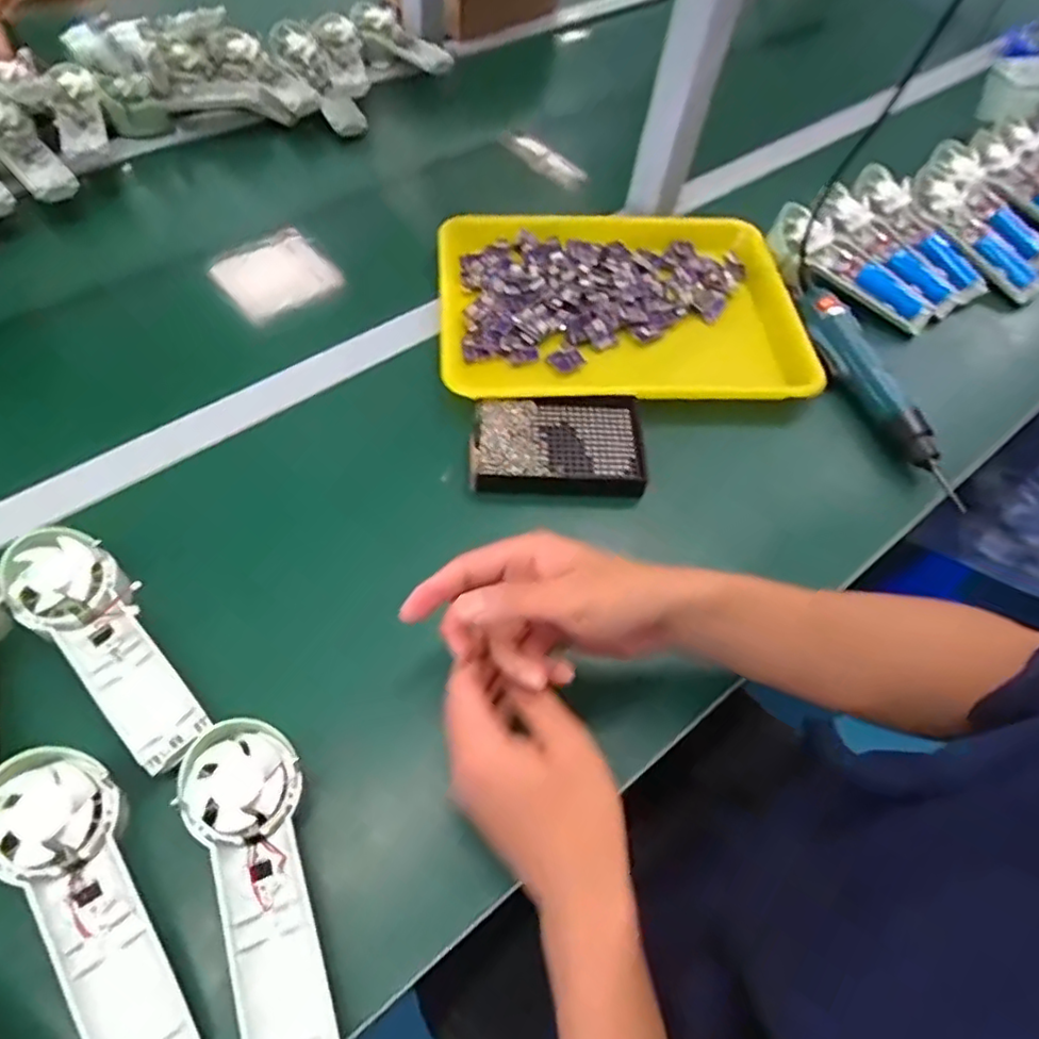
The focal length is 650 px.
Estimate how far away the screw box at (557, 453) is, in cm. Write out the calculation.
Edge pixels: (468, 448), (643, 448)
Physical size ≈ 14.4 cm
Apparent size = 643 - 468 = 175 px
Distance from the camera = focal length · physical size / apparent size = 650 · 14.4 / 175 = 53.5 cm
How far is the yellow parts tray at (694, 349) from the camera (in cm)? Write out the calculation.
Edge pixels: (438, 307), (795, 307)
Physical size ≈ 34.4 cm
Apparent size = 795 - 438 = 357 px
Distance from the camera = focal length · physical size / apparent size = 650 · 34.4 / 357 = 62.6 cm
